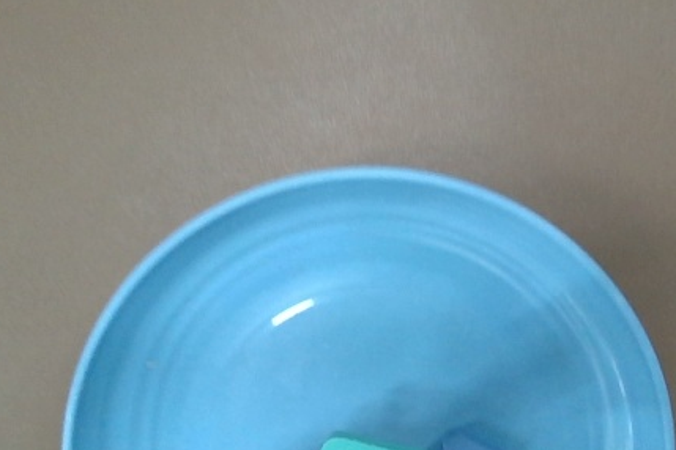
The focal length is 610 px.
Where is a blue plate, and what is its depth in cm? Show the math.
Location: (388, 304)
Edges: (76, 375), (668, 400)
Apparent size = √((668 − 76)² + (400 − 375)²) = 593 px
Physical size ≈ 18.7 cm
Distance = focal length × physical size / apparent size = 610 × 18.7 / 593 = 19.2 cm
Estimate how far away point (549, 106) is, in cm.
20.8
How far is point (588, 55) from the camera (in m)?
0.206
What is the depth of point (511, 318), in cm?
20.7
